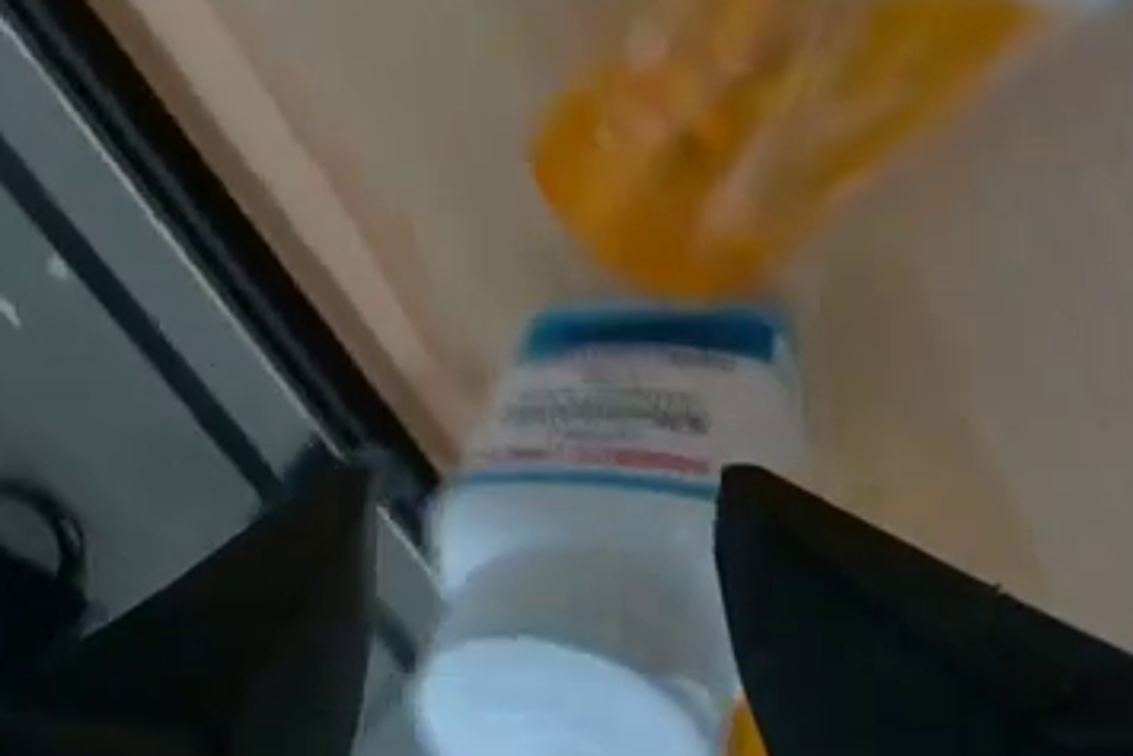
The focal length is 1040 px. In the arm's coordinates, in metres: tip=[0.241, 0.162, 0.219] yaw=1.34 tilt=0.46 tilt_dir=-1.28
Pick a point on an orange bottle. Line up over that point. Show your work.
Orange bottle: pixel (786, 59)
Where the gripper would land: (676, 306)
Gap right in the picture ≈ 0.011 m
Gap up in the picture ≈ 0.037 m
Picture right, in the arm's axes = (cos(yaw), sin(yaw)) = (cos(1.34), sin(1.34)) = (0.229, 0.973)
Picture up, in the arm's axes = (-sin(yaw), cos(yaw)) = (-0.973, 0.229)
Move = gap right · picture right + gap up · picture up = 0.011 · (0.229, 0.973) + 0.037 · (-0.973, 0.229) = (-0.033, 0.019) m
Goal = tip + move = (0.241, 0.162) + (-0.033, 0.019) = (0.208, 0.181) m
Distance to move = √((-0.033)² + 0.019²) = 0.038 m
Lined up already (within 0.02 m)? 0.038 ≥ 0.02, so no
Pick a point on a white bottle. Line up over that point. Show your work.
White bottle: pixel (601, 550)
Where the gripper would land: (676, 306)
Gap right in the picture ≈ 0.000 m
Gap up in the picture ≈ -0.022 m
Picture right, in the arm's axes = (cos(yaw), sin(yaw)) = (cos(1.34), sin(1.34)) = (0.229, 0.973)
Picture up, in the arm's axes = (-sin(yaw), cos(yaw)) = (-0.973, 0.229)
Move = gap right · picture right + gap up · picture up = 0.000 · (0.229, 0.973) + (-0.022) · (-0.973, 0.229) = (0.021, -0.005) m
Goal = tip + move = (0.241, 0.162) + (0.021, -0.005) = (0.262, 0.157) m
Distance to move = √(0.021² + (-0.005)²) = 0.022 m
Lined up already (within 0.02 m)? 0.022 ≥ 0.02, so no
